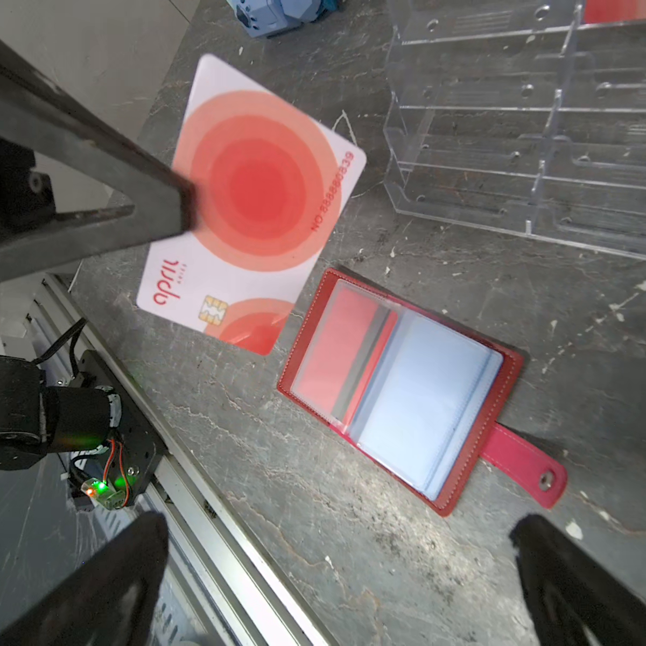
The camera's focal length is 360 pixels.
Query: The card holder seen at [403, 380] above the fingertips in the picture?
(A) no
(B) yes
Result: (B)
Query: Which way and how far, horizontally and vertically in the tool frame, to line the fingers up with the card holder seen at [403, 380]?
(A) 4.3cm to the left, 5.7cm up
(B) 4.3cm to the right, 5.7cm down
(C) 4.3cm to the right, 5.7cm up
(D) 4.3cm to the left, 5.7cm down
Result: (B)
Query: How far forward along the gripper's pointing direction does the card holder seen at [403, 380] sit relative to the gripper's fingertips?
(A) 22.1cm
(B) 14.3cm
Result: (B)
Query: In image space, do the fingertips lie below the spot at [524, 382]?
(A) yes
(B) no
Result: (A)
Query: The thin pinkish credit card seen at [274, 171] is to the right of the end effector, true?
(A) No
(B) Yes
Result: (A)
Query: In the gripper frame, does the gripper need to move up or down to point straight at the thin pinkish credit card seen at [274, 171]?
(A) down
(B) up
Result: (B)
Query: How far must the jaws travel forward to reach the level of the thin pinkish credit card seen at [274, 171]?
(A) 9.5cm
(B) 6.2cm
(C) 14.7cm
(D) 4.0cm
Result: (B)
